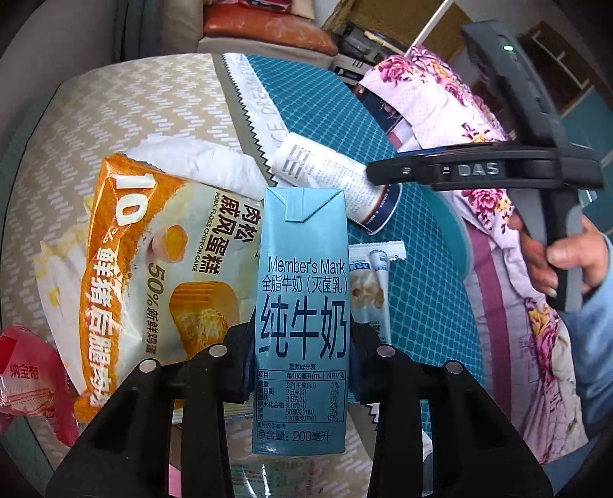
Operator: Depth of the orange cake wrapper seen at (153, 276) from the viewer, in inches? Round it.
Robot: Approximately 3 in
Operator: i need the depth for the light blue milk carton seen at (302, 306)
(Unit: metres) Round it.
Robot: Approximately 0.09 m
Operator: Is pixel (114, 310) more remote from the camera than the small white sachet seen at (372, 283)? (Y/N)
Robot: N
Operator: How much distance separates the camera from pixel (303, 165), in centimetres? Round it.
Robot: Approximately 19 cm
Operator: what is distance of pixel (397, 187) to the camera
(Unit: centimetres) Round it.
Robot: Approximately 19 cm
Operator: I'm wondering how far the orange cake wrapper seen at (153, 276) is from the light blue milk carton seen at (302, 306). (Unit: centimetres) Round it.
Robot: Approximately 6 cm
